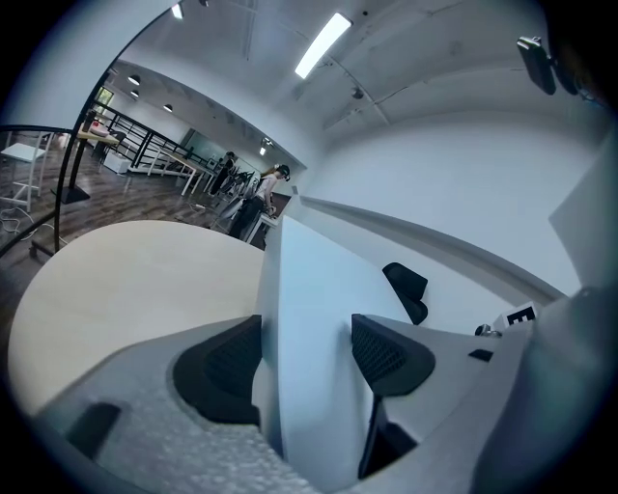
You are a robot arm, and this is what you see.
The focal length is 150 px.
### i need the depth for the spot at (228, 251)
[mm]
Roughly 556 millimeters.

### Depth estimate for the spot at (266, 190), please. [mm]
2031 millimeters or so.

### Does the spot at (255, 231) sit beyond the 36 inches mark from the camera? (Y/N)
Y.

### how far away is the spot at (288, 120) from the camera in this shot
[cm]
Somewhere near 260.6 centimeters.

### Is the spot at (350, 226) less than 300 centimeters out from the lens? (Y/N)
Y.

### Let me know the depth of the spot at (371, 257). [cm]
Depth: 130.7 centimeters.

